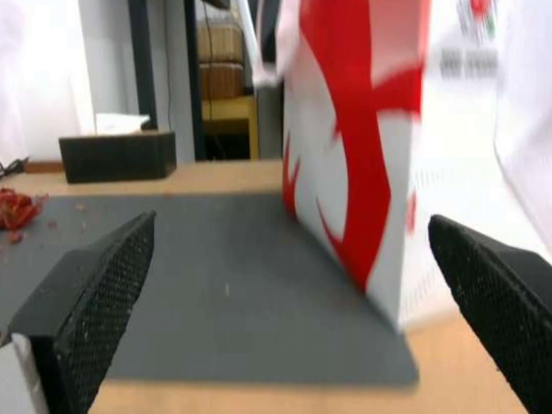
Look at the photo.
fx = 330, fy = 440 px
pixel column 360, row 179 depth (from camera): 30 centimeters
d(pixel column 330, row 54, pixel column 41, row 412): 29 centimeters
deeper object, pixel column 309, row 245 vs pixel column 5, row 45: pixel column 5, row 45
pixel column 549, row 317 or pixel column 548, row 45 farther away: pixel column 548, row 45
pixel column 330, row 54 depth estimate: 30 centimeters
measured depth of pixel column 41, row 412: 6 centimeters
